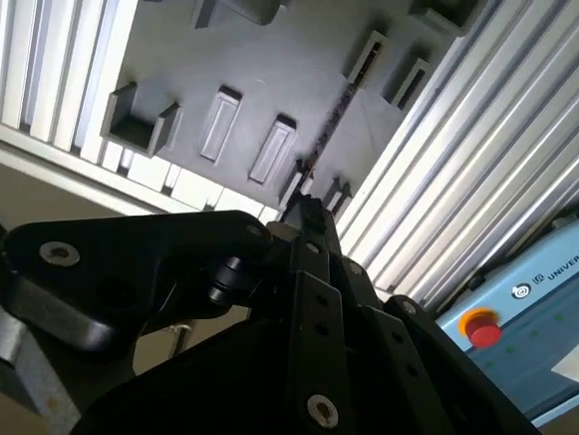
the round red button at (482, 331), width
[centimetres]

2.7 centimetres

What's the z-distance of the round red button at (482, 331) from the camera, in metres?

0.355 metres

